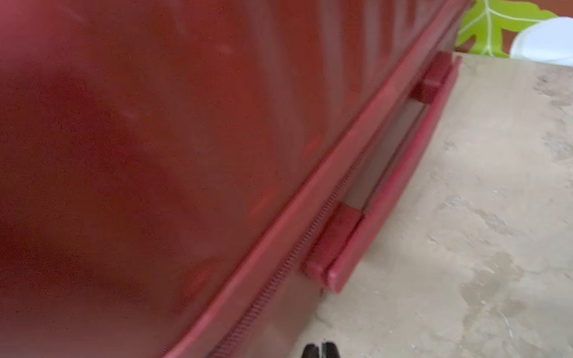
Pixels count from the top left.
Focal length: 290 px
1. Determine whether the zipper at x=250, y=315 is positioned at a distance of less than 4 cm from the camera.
No
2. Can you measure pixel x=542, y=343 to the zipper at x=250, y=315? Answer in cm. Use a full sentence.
The distance separating pixel x=542, y=343 and the zipper at x=250, y=315 is roughly 23.2 cm.
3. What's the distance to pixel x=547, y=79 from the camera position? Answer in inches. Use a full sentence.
Pixel x=547, y=79 sits 13.5 in from the camera.
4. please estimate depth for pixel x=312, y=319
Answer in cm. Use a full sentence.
The distance from the camera to pixel x=312, y=319 is 23.2 cm.
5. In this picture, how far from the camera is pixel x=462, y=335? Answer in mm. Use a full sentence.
The z-distance from the camera to pixel x=462, y=335 is 203 mm.
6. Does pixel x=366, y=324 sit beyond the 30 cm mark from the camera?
No
